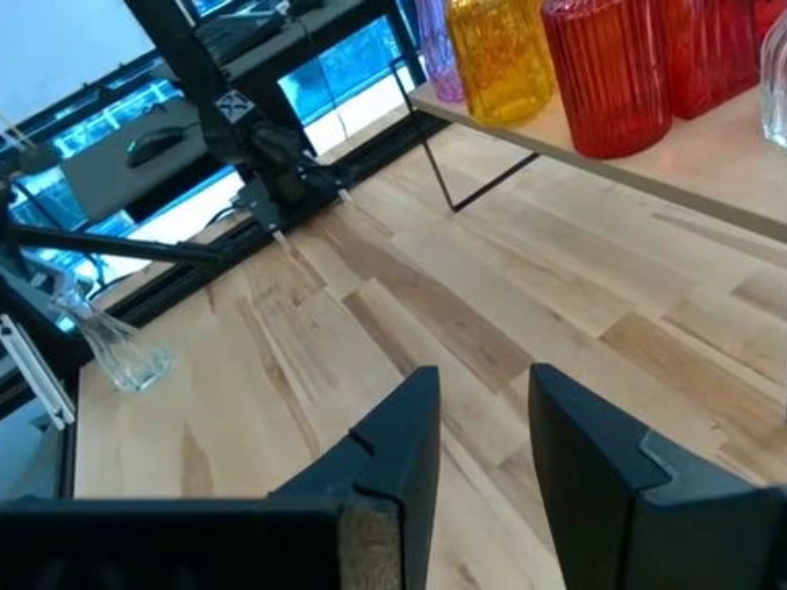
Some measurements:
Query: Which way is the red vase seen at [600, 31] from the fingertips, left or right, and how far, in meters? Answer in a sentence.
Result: Lining my fingers up with the red vase seen at [600, 31] takes a sideways move of 0.076m to the right.
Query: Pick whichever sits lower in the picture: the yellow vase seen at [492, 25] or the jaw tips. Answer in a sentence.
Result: The jaw tips are lower in the picture.
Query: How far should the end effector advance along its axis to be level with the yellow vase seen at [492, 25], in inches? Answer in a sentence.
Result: Depth-wise, along the approach, the yellow vase seen at [492, 25] lies in front of the fingers by 12.0in.
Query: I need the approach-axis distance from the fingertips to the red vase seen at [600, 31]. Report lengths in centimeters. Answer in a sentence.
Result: The fingertips would come level with the red vase seen at [600, 31] after a forward move of 21.2cm.
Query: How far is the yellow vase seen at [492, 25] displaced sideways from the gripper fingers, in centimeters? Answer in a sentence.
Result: Measured sideways from the fingers, the position of the yellow vase seen at [492, 25] is 2.9cm to the right.
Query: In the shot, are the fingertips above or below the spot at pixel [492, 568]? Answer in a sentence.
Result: In the shot, the fingertips are above the spot at pixel [492, 568].
